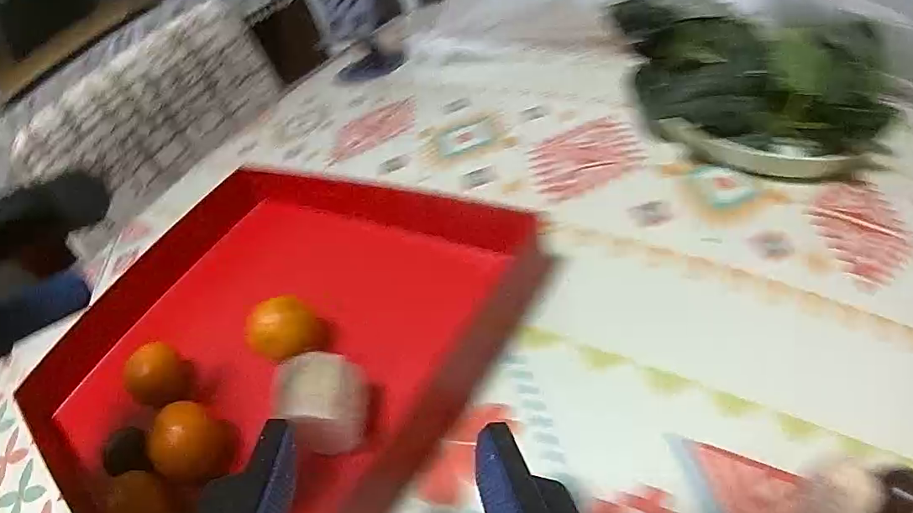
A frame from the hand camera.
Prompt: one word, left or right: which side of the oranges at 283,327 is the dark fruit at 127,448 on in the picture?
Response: left

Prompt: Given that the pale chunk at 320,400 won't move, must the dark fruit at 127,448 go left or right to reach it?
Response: right

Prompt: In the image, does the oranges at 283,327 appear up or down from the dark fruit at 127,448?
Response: up

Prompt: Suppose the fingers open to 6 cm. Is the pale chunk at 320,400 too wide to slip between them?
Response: no

